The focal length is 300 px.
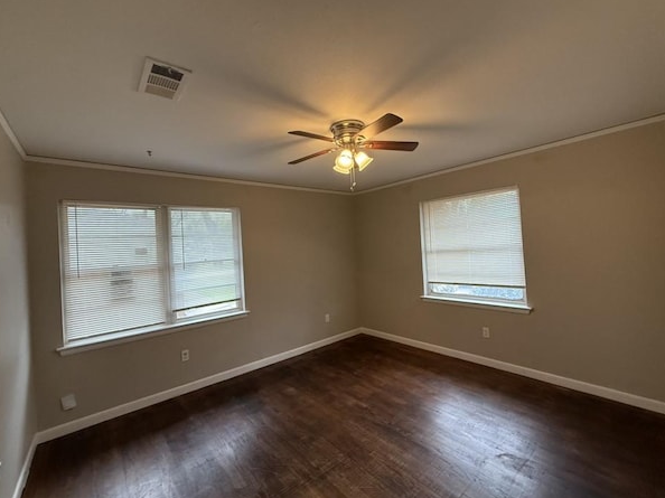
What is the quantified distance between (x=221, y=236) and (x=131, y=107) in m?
2.01

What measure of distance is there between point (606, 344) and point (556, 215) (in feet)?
4.06

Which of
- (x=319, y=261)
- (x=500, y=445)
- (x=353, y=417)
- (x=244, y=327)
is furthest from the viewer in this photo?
(x=319, y=261)

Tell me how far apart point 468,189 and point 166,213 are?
11.4 feet

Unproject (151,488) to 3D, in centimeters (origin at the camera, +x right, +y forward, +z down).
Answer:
(-117, 199, 155)

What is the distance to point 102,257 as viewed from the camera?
290 cm

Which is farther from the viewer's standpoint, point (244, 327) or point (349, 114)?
point (244, 327)

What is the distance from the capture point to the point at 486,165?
3.45 meters

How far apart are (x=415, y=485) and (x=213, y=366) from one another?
2.49 metres

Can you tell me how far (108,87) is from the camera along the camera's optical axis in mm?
1606

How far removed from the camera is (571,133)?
270 centimetres

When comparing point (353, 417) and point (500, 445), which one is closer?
point (500, 445)

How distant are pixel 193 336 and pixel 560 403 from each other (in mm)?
3663

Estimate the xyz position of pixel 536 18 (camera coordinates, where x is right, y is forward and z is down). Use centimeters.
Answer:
(86, 125, -97)

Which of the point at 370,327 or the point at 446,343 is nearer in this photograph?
the point at 446,343

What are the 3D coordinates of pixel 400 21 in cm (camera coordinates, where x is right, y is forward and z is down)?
(28, 123, -94)

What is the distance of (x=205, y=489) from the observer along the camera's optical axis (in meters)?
1.96

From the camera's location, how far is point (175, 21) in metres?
1.17

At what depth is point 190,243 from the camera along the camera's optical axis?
3479 mm

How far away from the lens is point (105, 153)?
2622 mm

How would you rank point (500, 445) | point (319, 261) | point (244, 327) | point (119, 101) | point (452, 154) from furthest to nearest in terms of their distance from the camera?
point (319, 261), point (244, 327), point (452, 154), point (500, 445), point (119, 101)

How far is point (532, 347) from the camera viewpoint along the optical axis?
10.5 feet

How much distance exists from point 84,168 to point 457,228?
4.07m
